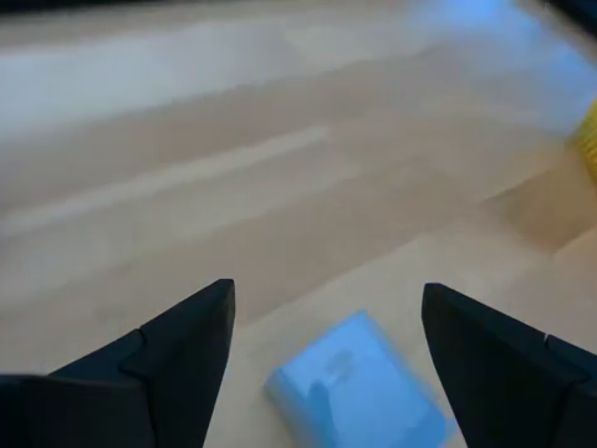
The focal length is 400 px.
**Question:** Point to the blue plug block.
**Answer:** (355, 388)

